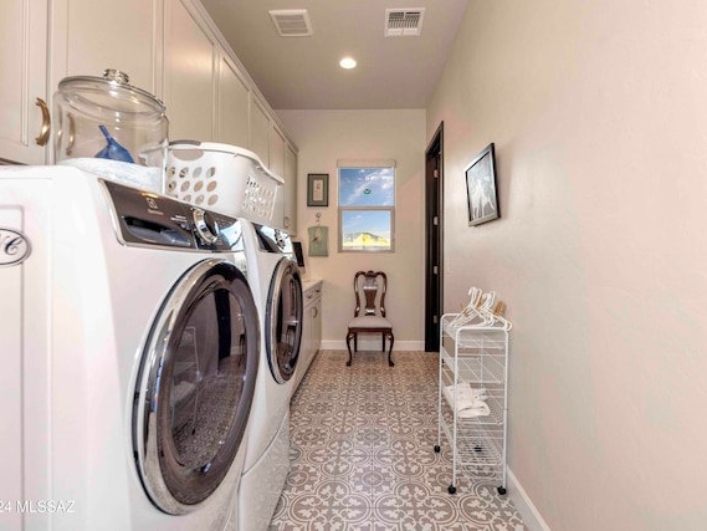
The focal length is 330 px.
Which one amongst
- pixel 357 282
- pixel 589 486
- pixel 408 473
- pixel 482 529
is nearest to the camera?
pixel 589 486

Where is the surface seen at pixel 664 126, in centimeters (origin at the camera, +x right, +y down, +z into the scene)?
(73, -33, 75)

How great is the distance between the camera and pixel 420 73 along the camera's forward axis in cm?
308

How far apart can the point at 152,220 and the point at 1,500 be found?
1.63ft

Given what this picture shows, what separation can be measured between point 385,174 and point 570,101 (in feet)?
9.67

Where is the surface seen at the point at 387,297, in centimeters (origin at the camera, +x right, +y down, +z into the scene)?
(41, 39, 396)

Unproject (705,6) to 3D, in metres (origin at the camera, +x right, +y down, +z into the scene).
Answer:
(0.74, -0.54, 0.67)

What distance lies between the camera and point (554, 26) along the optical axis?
1.19m

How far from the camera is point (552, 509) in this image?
3.95 ft

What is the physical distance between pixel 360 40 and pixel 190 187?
2.09m

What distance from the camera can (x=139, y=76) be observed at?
1334 millimetres

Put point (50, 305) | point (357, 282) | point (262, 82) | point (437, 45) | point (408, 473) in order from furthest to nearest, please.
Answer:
point (357, 282) > point (262, 82) > point (437, 45) > point (408, 473) > point (50, 305)

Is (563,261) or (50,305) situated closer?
(50,305)

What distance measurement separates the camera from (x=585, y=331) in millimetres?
1028

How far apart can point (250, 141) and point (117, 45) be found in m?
1.26

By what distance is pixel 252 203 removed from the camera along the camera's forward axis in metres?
1.46

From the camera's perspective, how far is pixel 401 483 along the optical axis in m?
1.65

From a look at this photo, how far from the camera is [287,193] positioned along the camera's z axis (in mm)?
3504

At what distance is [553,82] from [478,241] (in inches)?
39.1

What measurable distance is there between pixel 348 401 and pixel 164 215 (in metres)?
2.26

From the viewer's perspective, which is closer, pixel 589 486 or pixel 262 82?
pixel 589 486

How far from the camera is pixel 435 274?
3.79 metres

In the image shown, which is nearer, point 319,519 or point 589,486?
point 589,486
